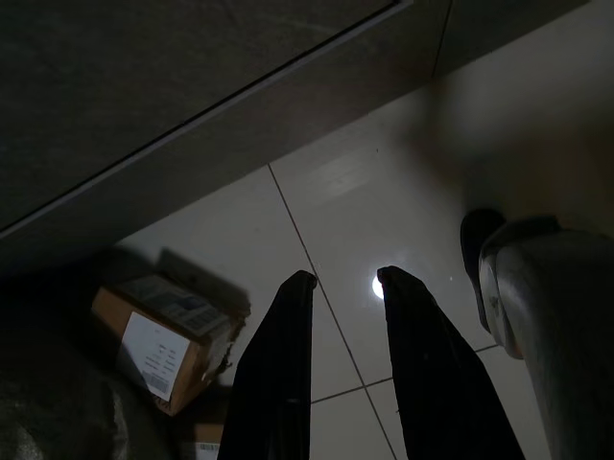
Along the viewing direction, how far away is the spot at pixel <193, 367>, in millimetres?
Around 567 mm.
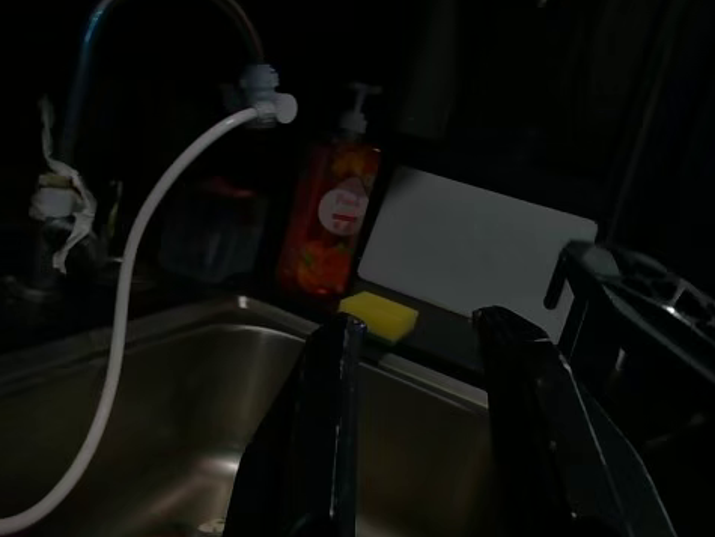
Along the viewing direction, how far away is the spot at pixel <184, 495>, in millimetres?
Around 658 mm.
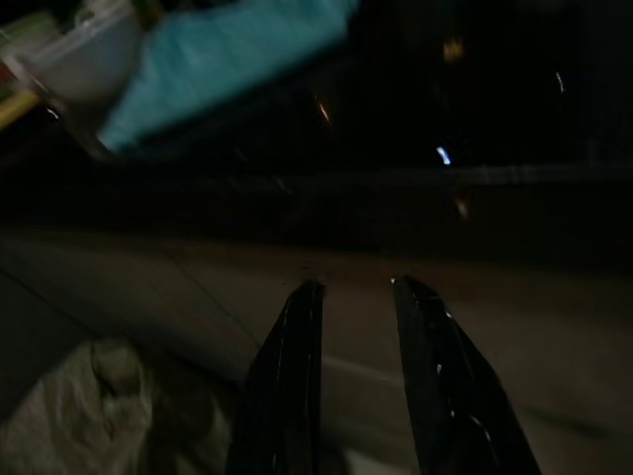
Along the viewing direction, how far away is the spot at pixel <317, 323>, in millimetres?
Around 87 mm.
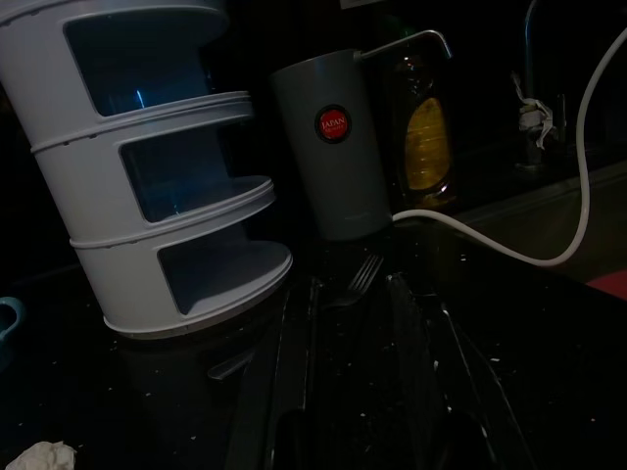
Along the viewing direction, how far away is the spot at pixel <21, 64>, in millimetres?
Around 341 mm.
